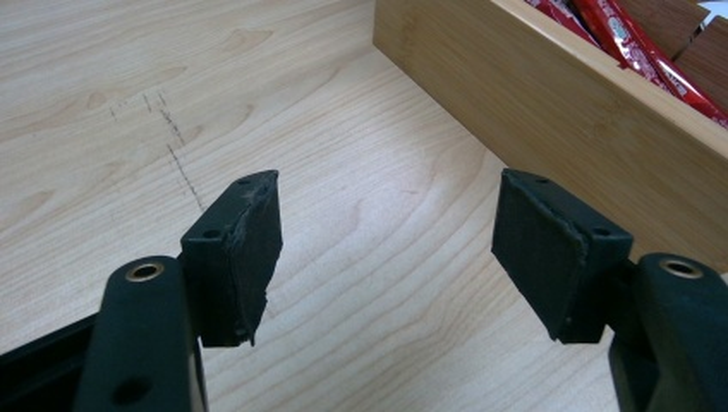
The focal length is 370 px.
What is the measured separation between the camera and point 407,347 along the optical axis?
0.523 feet

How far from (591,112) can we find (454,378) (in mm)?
124

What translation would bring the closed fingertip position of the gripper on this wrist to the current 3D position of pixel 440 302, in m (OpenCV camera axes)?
(0.025, 0.042, 0.058)

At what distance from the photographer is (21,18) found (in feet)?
0.882

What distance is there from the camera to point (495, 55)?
0.596ft

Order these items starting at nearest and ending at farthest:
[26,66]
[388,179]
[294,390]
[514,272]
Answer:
[514,272] < [294,390] < [388,179] < [26,66]

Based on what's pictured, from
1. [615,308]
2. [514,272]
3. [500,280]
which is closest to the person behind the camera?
[615,308]

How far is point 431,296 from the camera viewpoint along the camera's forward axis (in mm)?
171

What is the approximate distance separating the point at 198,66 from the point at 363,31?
0.389 ft

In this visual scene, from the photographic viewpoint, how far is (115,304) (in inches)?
2.47

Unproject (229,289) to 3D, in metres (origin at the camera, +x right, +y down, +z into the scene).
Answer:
(-0.027, 0.017, 0.075)

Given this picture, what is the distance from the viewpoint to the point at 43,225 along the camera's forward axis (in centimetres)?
18.3

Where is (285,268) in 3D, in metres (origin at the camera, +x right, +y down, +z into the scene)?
(-0.037, 0.029, 0.176)

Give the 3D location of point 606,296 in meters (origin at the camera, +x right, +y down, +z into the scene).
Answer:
(0.050, 0.018, 0.076)

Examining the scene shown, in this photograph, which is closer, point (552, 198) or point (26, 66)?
point (552, 198)

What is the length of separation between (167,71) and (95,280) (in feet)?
0.476

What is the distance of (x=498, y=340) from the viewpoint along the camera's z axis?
0.162 m

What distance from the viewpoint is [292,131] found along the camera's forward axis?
0.220m

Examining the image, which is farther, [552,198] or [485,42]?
[485,42]

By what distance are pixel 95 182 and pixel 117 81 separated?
0.265 ft

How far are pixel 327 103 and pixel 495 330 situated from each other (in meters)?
0.160

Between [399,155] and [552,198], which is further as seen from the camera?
[399,155]

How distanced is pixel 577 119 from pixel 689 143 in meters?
0.041

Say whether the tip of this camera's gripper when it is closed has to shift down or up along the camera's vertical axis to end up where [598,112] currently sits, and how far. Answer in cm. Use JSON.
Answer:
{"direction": "up", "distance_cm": 4.0}

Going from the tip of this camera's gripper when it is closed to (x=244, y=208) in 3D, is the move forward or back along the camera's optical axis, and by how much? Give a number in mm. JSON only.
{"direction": "back", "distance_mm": 27}

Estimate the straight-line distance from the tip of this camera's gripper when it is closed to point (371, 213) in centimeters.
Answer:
8.2

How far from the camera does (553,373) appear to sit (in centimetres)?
15.6
